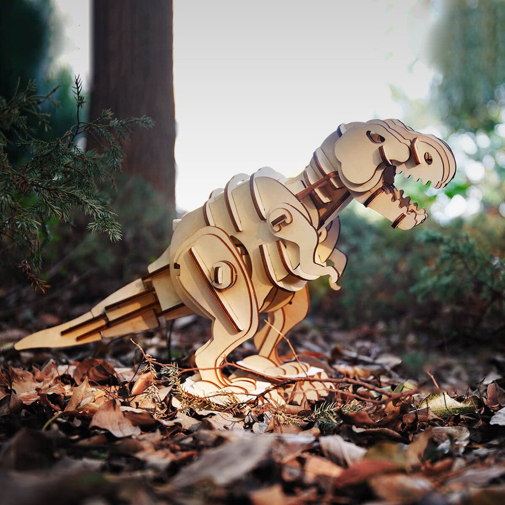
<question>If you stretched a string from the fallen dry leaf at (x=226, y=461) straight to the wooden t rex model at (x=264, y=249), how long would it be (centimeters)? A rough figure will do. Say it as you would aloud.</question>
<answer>twenty-two centimetres</answer>
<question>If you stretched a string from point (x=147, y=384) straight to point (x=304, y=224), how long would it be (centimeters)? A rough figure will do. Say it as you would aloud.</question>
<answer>eighteen centimetres</answer>
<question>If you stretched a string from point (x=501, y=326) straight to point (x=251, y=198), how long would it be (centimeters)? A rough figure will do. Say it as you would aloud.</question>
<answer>forty centimetres</answer>
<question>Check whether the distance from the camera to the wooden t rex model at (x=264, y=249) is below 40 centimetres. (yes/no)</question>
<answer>no</answer>
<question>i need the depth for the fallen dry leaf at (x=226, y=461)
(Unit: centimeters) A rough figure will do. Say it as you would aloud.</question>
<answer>forty-four centimetres</answer>
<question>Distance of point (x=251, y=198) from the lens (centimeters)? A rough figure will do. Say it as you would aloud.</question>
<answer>sixty-three centimetres</answer>
